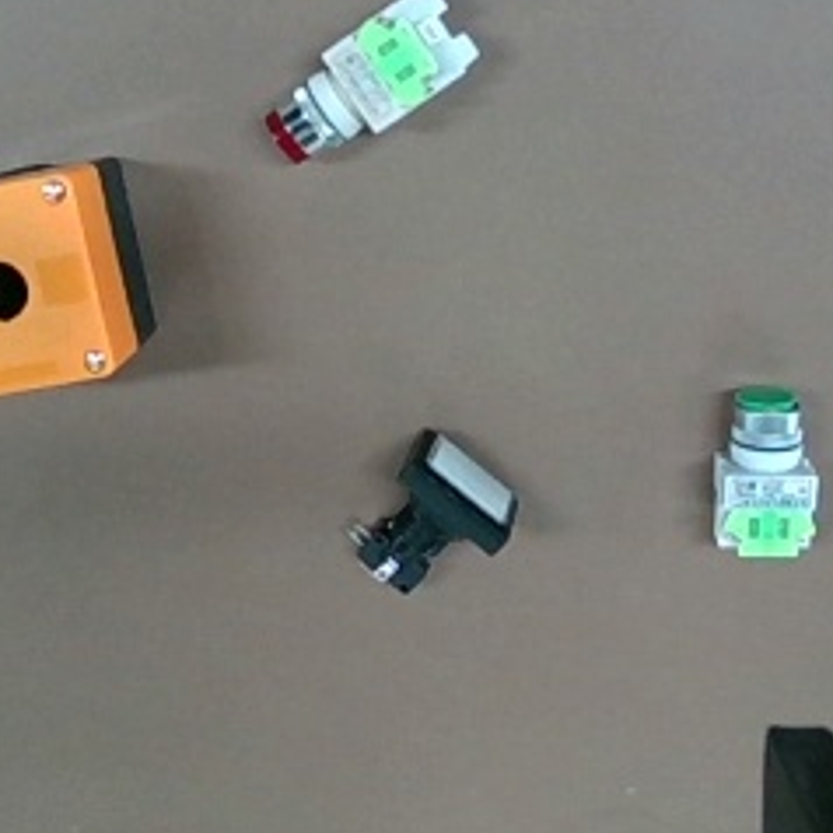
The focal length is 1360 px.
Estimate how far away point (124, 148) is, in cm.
54.6
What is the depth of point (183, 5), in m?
0.534
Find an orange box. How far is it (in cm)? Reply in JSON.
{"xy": [15, 267], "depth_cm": 49.0}
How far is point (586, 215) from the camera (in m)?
0.545
